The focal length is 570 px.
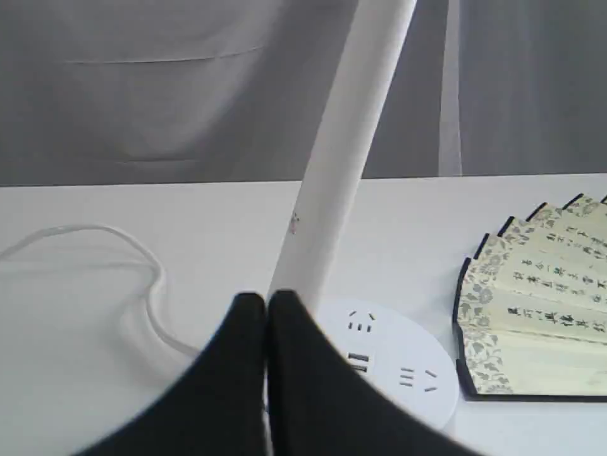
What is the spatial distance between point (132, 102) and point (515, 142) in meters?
0.95

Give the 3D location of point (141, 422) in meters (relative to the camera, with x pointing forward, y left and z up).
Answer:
(0.069, 0.019, -0.023)

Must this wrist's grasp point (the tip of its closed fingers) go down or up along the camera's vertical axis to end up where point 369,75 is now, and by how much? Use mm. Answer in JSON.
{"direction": "up", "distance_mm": 97}

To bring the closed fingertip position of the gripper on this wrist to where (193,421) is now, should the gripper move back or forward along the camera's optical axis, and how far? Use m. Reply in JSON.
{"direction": "back", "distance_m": 0.054}

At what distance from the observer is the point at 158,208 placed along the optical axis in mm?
639

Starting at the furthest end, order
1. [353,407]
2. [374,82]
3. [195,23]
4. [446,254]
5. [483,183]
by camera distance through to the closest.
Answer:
[195,23] > [483,183] > [446,254] > [374,82] > [353,407]

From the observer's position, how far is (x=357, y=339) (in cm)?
39.9

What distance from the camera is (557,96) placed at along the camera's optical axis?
1386 millimetres

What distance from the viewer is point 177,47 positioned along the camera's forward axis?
1362 mm

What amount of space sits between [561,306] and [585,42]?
3.573ft

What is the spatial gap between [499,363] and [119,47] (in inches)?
48.11

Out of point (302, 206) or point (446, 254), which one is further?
point (446, 254)

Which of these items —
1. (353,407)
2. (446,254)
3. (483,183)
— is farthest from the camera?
(483,183)

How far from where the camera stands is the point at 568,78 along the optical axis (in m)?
1.37

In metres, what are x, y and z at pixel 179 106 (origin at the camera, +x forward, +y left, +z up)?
(1.421, 0.315, 0.309)

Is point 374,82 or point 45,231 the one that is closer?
point 374,82

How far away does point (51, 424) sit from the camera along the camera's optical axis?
365 mm

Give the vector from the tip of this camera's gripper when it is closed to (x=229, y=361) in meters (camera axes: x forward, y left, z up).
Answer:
(-0.036, 0.003, 0.002)

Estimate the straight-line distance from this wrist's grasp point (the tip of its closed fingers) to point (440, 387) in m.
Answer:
0.27

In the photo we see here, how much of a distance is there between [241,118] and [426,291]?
1029mm

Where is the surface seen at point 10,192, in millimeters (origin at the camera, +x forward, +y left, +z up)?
(666, 354, 42)

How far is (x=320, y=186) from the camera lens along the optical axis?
0.31 metres

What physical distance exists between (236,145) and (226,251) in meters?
0.95

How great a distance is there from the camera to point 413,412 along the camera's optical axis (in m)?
0.34

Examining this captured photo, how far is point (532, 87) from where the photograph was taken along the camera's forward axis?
4.488 feet

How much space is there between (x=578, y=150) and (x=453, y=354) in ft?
3.90

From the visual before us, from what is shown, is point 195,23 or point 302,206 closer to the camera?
point 302,206
